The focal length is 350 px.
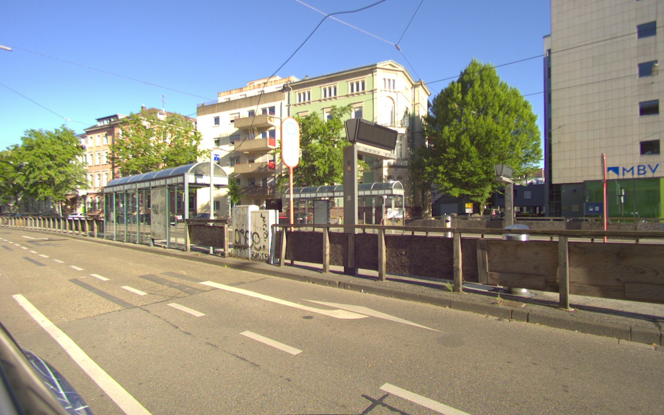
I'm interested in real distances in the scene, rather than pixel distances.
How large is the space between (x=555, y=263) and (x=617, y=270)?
643 mm

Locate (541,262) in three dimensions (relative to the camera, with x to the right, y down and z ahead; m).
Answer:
(2.99, 0.76, 4.82)

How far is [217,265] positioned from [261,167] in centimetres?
3234

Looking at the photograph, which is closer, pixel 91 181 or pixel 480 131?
pixel 480 131

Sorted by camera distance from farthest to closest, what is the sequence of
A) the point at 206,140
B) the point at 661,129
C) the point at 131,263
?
the point at 206,140
the point at 661,129
the point at 131,263

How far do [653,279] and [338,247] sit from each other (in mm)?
4803

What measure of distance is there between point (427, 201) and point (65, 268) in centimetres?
3667

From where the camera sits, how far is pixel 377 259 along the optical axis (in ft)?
21.7

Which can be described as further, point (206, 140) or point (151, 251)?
point (206, 140)

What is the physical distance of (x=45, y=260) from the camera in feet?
35.4

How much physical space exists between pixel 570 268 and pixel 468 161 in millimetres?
27051

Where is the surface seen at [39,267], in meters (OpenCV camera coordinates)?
(-7.85, 1.63, 9.44)

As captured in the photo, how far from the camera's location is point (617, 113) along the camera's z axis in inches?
1205

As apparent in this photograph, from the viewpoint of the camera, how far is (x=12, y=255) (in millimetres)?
12422

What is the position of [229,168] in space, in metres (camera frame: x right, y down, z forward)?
(-12.69, -4.82, 45.04)

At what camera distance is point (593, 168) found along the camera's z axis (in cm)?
3165

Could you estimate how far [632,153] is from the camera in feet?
98.2

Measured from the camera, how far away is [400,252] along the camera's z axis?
624cm

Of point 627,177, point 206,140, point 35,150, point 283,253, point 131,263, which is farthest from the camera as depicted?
point 35,150

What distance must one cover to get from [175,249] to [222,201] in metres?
33.9

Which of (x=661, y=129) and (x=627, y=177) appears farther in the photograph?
(x=661, y=129)

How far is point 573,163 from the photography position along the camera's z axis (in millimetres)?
32691

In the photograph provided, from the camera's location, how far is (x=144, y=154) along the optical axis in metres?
44.4
